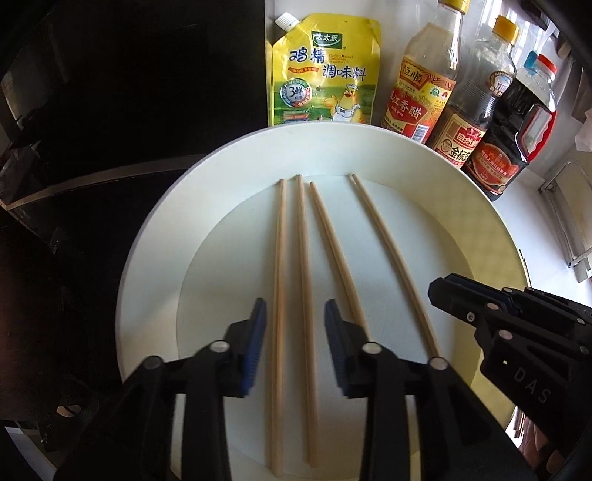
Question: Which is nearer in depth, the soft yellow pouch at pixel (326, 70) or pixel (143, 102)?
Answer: Pixel (143, 102).

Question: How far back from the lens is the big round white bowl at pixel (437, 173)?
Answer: Approximately 0.169 m.

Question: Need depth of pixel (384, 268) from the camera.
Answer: Approximately 0.172 m.

